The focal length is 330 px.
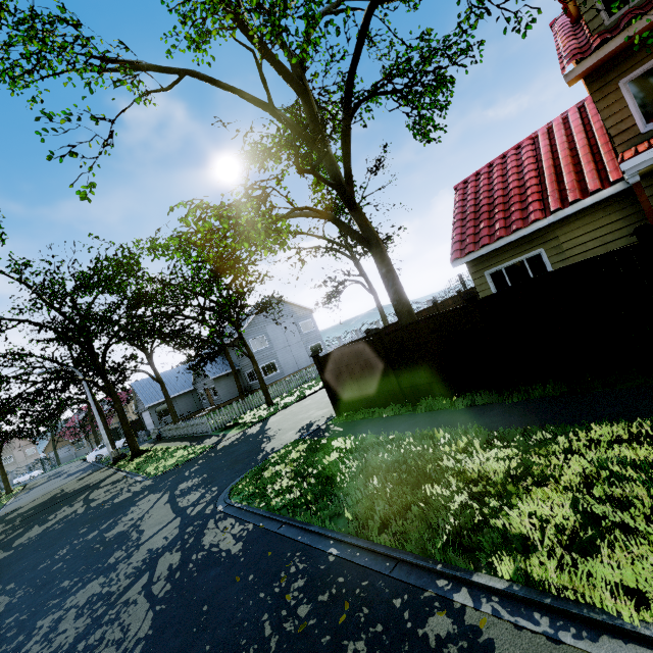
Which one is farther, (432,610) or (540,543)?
(540,543)

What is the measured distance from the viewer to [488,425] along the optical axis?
584cm

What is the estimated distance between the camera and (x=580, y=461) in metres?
3.87

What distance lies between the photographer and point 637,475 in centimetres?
328

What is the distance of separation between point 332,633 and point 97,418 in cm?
2950

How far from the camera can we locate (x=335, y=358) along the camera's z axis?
34.6 feet

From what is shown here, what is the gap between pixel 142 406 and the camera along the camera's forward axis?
39562 mm

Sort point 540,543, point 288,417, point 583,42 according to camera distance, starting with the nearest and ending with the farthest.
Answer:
point 540,543 → point 583,42 → point 288,417

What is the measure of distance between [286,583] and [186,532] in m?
3.90

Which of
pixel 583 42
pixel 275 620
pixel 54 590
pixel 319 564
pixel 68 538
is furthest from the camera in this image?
pixel 68 538

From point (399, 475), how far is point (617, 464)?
290cm

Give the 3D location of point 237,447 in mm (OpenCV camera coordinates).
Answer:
(-3595, 4869, 13148)

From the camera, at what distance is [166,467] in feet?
48.2

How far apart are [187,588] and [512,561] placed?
456cm

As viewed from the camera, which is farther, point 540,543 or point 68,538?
point 68,538

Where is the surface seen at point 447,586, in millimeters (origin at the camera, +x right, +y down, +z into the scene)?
(1166, 2504, 3148)

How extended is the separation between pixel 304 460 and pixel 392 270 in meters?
7.11

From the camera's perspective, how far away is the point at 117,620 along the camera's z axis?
4750mm

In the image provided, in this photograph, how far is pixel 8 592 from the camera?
766cm

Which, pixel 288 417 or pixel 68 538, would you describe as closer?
pixel 68 538

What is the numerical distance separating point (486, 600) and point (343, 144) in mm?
11485

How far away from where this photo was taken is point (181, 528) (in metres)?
7.23

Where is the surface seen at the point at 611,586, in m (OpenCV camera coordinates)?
(2.22, 2.02, 2.54)
